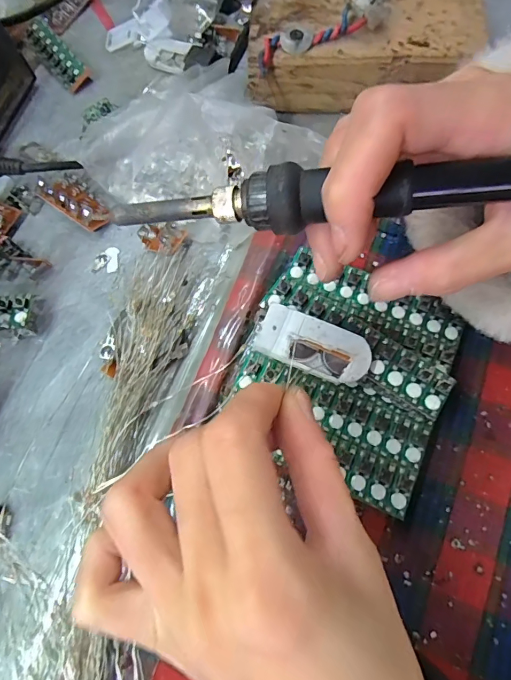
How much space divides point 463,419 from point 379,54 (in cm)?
21.6

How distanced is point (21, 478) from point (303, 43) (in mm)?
289

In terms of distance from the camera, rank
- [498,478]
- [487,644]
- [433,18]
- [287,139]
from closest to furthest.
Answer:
[487,644] → [498,478] → [287,139] → [433,18]

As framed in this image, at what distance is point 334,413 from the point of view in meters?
0.207

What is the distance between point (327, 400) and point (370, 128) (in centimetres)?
12.8

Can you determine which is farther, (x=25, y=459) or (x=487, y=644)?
(x=25, y=459)

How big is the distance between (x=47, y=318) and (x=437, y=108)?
222 millimetres

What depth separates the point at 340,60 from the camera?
25.5cm

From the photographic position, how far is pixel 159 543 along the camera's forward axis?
4.80 inches

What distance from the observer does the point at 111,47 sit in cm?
31.6

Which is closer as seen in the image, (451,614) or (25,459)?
(451,614)

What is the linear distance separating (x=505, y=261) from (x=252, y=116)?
0.488 ft

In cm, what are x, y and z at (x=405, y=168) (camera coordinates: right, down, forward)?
(4.6, -5.3, 13.1)

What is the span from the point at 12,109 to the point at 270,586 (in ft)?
1.115

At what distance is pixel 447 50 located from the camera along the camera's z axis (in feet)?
0.829

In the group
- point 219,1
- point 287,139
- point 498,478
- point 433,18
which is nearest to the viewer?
point 498,478

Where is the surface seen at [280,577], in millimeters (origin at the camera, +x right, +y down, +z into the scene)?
(6, 54, 98)

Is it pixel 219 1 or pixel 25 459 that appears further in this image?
pixel 219 1

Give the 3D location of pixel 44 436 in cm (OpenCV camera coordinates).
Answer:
(-11.1, 5.1, 22.6)

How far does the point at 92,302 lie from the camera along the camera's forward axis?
250mm

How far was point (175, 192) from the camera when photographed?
268 millimetres

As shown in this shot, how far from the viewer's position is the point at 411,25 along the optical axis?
0.855 ft

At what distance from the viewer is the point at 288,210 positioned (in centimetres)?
13.9
